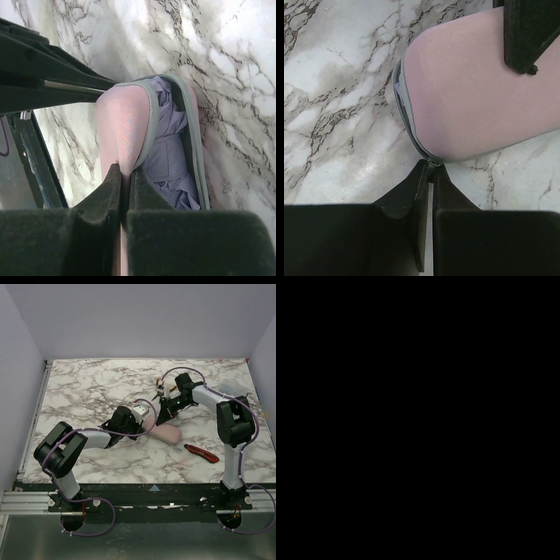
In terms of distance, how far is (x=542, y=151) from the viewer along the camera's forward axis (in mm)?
168

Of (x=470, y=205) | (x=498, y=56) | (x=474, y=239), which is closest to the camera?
(x=474, y=239)

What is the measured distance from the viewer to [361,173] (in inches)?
6.22

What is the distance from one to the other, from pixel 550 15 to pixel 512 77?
0.030 m

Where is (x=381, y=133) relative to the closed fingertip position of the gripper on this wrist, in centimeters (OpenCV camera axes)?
(-3.4, -2.4, 1.2)

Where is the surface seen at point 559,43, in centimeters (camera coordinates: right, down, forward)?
(6.7, -4.6, 10.5)

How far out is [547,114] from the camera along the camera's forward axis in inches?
4.46

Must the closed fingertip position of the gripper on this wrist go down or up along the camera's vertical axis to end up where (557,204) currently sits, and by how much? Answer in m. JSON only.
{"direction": "down", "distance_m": 0.031}

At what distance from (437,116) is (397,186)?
0.039m

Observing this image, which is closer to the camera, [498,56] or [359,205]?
[359,205]

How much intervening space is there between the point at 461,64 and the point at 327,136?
10.4cm

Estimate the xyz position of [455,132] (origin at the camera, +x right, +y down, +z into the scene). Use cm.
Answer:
(1.7, -0.3, 11.2)

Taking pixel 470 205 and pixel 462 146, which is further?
pixel 462 146

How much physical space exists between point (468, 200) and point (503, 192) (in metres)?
0.093

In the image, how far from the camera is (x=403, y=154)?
0.528 ft

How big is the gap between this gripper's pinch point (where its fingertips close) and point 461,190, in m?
0.031

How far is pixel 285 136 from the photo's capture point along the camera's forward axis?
157mm

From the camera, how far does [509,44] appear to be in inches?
3.94

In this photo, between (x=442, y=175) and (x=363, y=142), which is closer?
(x=442, y=175)

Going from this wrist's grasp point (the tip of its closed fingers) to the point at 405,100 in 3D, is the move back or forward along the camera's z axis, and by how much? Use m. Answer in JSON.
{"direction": "back", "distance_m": 0.024}

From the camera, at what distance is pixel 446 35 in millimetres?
104

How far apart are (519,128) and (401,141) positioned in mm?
81

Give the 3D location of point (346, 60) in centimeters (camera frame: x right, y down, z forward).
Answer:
(-5.3, -5.5, 16.4)

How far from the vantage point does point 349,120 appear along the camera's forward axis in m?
0.160

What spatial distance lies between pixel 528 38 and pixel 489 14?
0.071 feet

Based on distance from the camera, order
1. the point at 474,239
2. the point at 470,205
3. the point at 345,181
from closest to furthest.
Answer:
the point at 474,239
the point at 470,205
the point at 345,181

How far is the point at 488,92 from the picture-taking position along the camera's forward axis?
0.109m
